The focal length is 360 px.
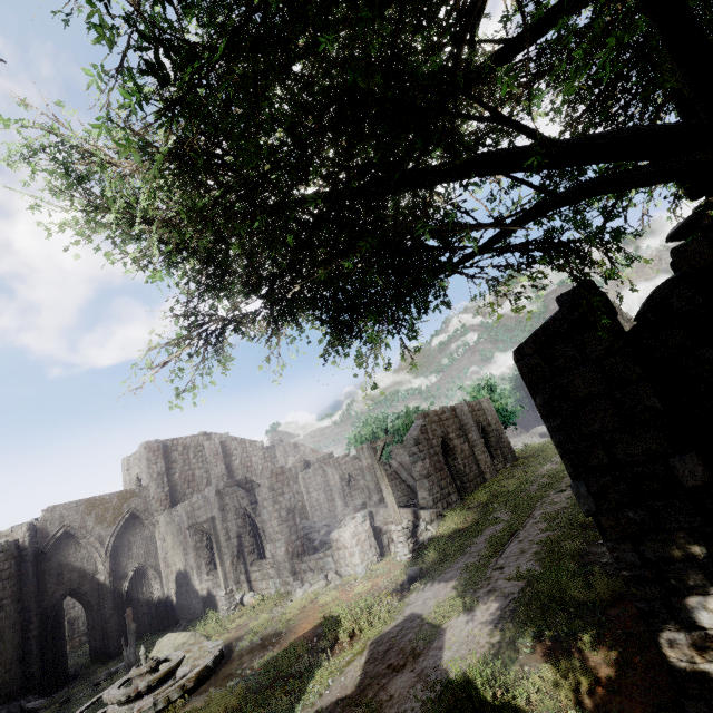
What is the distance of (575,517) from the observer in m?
11.1

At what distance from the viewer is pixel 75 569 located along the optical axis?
22.8 metres

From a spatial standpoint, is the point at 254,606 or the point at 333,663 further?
the point at 254,606

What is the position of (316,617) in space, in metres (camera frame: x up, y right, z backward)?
(-8.51, -1.29, -11.61)

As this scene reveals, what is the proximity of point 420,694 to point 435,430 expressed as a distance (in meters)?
17.9

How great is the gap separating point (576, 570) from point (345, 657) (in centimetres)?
556

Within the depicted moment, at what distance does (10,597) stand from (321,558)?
17.9 meters

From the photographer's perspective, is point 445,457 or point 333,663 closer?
point 333,663

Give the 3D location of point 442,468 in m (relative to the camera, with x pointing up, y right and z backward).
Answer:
(-6.91, 5.33, -22.00)

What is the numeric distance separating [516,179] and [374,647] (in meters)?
9.45

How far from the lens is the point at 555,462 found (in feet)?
72.8

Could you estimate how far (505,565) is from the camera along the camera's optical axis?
9852 mm

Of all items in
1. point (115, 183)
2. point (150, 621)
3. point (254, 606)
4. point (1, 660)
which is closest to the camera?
point (115, 183)

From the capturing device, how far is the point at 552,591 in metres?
7.77

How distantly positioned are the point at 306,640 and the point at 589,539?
8.22 m

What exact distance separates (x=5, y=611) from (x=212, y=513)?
35.5 feet

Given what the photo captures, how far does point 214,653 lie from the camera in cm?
1079

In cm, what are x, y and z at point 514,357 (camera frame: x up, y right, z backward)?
(-1, 238, -539)

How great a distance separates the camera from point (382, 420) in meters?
53.6

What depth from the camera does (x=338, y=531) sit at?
1511 centimetres

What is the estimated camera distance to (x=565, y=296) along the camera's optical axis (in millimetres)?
4879

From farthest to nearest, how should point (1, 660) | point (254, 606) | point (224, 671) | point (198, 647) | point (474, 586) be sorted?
point (1, 660) → point (254, 606) → point (198, 647) → point (224, 671) → point (474, 586)

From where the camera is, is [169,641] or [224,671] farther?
[169,641]
